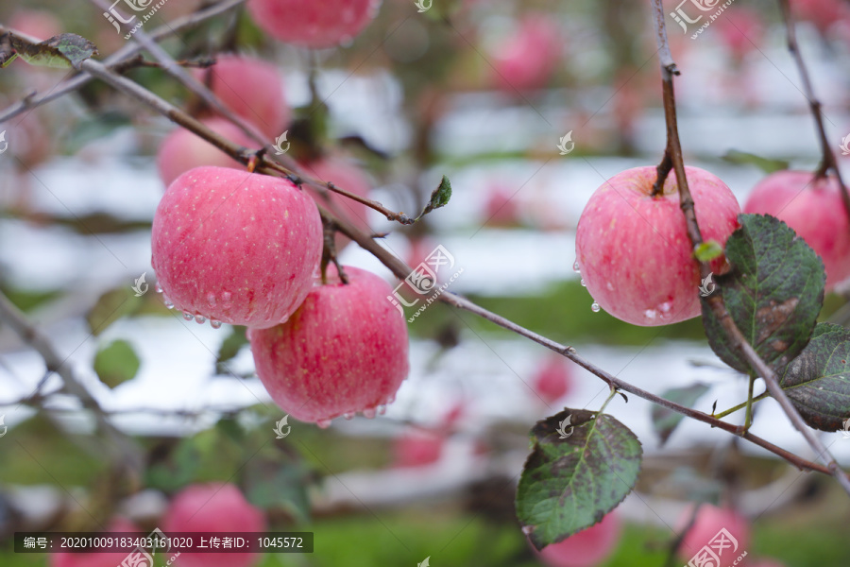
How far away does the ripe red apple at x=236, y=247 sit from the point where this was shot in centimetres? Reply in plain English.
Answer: It's roughly 44.5 cm from the lens.
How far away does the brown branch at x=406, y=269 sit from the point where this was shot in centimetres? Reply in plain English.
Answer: It's roughly 45.6 cm from the lens.
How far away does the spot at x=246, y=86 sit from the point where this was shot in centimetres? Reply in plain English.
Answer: It's roughly 67.2 cm from the lens.
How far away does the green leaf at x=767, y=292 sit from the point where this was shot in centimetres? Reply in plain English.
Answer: It's roughly 43.9 cm from the lens.
